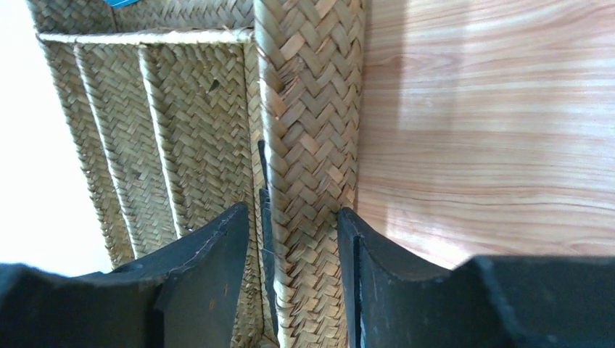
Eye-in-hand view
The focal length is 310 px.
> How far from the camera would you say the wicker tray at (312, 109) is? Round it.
Roughly 5 inches.
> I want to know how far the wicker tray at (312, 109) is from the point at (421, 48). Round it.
Straight line: 2 inches.
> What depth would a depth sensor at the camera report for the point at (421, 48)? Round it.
5 inches from the camera.
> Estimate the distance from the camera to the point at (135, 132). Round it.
The camera is 8 inches from the point at (135, 132).
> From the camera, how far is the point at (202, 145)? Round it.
7 inches, roughly.
